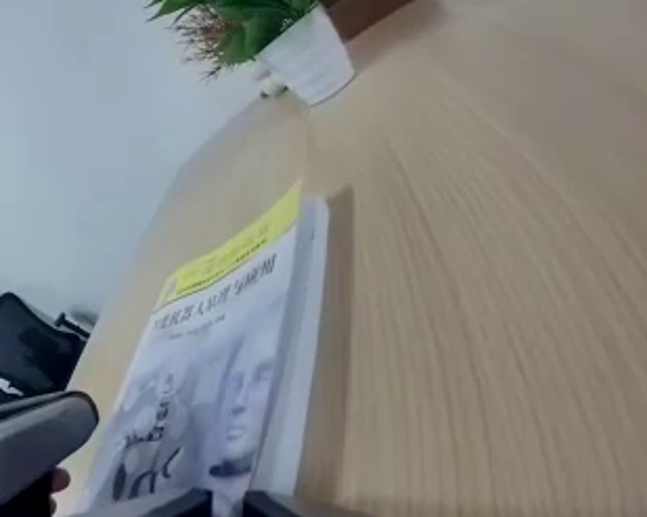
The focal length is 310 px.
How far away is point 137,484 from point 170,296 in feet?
0.575

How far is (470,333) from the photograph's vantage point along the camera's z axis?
0.400 ft

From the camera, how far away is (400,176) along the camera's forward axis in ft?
0.700

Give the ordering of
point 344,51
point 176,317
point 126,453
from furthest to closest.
point 344,51
point 176,317
point 126,453

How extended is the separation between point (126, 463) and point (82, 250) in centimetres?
132.8

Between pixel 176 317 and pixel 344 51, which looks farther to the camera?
pixel 344 51

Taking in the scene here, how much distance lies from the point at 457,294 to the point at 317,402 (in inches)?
3.02

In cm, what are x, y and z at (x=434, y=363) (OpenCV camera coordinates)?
(4.5, 3.9, 12.1)

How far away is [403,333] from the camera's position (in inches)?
5.41

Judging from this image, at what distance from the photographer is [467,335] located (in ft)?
0.400

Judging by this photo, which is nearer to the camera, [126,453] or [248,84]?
[126,453]

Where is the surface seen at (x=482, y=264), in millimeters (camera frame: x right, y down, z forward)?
(69, 1, 140)

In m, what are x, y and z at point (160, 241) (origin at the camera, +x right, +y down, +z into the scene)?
(-0.266, -0.037, 0.483)

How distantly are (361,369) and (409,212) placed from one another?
0.312ft

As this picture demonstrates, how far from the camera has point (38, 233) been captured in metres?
1.023

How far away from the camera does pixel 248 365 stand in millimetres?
147

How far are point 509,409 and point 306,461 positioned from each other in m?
0.080

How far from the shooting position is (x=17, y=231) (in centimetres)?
99.6

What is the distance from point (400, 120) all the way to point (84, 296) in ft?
5.493

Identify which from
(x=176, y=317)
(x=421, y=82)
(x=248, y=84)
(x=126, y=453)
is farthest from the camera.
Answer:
(x=248, y=84)

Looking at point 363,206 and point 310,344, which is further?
point 363,206

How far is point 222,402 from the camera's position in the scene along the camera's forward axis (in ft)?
0.454

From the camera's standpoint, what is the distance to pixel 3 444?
71 mm
